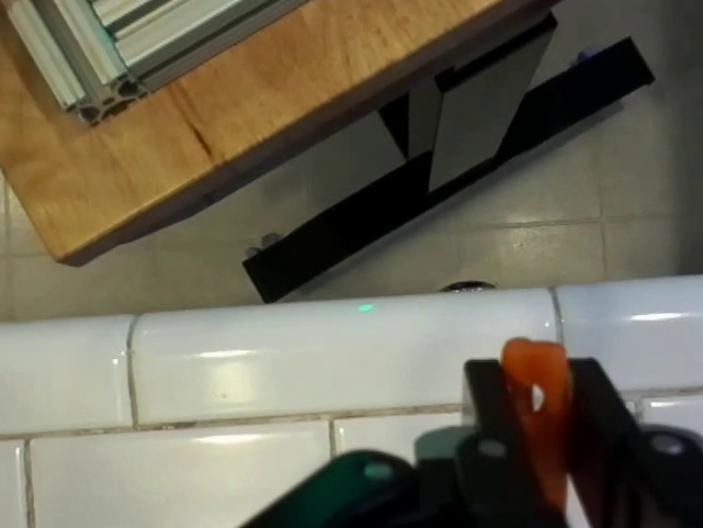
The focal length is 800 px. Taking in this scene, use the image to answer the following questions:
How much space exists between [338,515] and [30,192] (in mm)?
387

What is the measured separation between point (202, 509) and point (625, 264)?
1.105 m

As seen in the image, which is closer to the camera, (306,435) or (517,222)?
(306,435)

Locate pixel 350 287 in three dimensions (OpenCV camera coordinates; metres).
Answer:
(-0.001, 0.038, 1.308)

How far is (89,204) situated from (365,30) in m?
0.177

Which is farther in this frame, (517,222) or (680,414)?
(517,222)

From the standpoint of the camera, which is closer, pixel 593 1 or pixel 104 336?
pixel 104 336

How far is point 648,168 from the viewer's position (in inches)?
50.42

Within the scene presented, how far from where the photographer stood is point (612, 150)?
1.288 meters

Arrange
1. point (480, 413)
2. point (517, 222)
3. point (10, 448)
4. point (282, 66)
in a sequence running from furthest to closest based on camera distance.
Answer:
1. point (517, 222)
2. point (282, 66)
3. point (10, 448)
4. point (480, 413)

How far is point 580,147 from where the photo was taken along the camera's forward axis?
1.293 meters

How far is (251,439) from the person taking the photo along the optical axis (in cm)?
29.4

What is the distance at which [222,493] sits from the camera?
29.3 centimetres

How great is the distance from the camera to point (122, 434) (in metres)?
0.300

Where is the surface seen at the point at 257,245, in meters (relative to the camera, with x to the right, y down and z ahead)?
(-0.153, -0.029, 1.329)

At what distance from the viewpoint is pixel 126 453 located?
298mm

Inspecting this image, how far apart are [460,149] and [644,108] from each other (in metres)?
0.535

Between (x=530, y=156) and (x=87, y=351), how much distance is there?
108.6 centimetres

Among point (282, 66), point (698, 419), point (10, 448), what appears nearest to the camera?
point (698, 419)

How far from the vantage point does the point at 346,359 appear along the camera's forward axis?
0.966ft

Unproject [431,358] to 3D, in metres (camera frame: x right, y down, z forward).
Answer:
(0.029, 0.035, 0.291)

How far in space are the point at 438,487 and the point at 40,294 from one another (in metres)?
1.338

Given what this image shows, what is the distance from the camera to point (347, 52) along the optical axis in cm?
44.5
